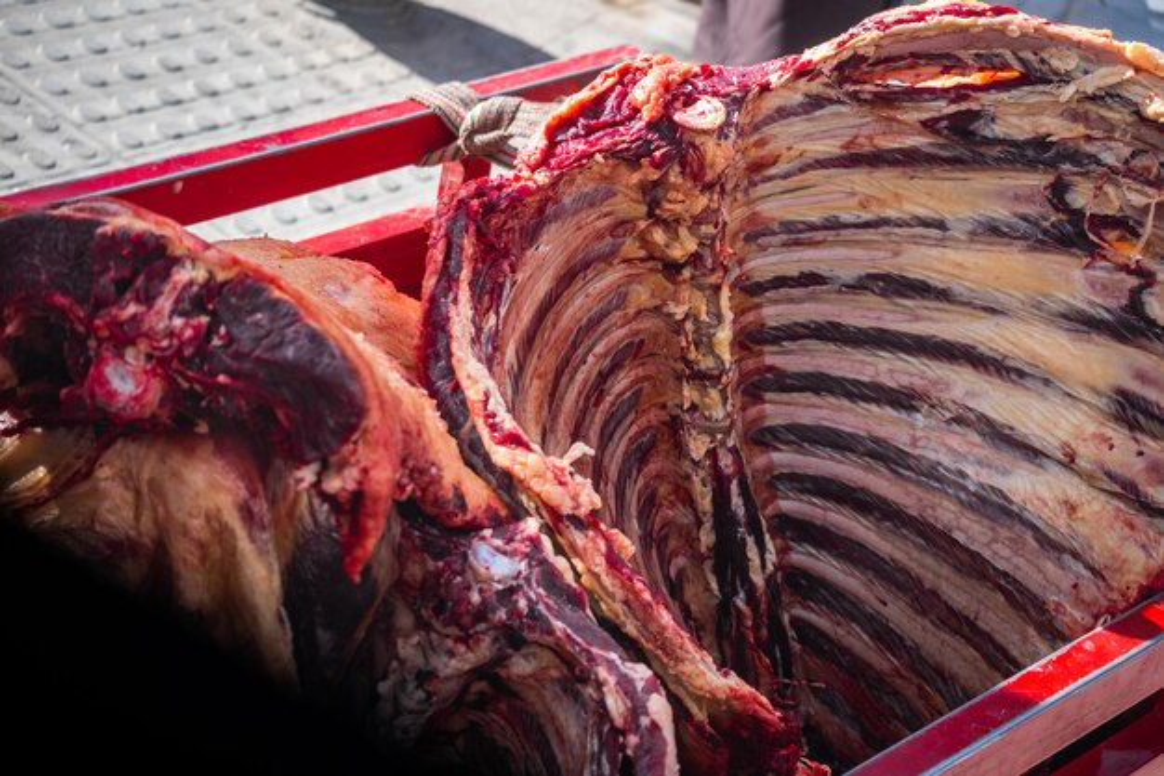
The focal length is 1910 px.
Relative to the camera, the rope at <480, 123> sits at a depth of 6.7 ft.
